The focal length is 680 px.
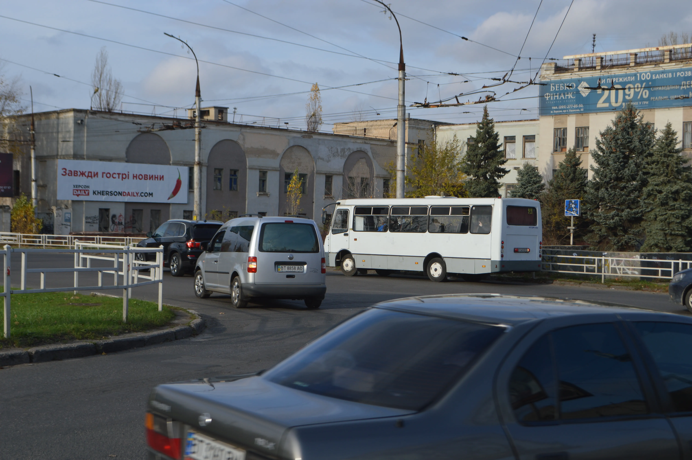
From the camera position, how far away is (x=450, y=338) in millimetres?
3109

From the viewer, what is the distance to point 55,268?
1245cm

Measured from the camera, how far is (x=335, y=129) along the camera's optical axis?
7925 centimetres

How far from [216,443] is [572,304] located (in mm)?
1977

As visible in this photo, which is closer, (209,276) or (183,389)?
(183,389)

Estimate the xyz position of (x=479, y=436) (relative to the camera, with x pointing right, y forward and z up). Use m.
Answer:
(0.53, 2.70, -0.82)

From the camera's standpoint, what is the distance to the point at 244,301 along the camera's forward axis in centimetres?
1465

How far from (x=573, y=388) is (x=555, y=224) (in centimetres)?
4866

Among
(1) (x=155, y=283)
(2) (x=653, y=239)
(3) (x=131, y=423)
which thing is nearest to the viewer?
(3) (x=131, y=423)

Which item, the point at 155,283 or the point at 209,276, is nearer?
the point at 155,283

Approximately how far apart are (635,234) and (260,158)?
1192 inches

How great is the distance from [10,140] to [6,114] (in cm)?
380

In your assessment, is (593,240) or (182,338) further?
(593,240)

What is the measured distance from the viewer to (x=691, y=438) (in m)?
3.18

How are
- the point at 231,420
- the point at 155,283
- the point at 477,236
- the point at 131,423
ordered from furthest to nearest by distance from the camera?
the point at 477,236
the point at 155,283
the point at 131,423
the point at 231,420

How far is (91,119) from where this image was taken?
49.4 m

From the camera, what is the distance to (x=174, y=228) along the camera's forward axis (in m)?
24.0

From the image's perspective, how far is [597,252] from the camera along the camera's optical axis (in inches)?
1032

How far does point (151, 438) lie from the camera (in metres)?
3.30

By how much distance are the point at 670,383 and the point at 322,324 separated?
370 inches

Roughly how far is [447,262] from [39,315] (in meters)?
16.2

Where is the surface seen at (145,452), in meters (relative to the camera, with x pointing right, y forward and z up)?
(-1.50, 5.07, -1.66)

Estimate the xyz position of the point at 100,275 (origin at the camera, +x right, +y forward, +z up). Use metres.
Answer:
(-4.62, 12.80, -0.85)
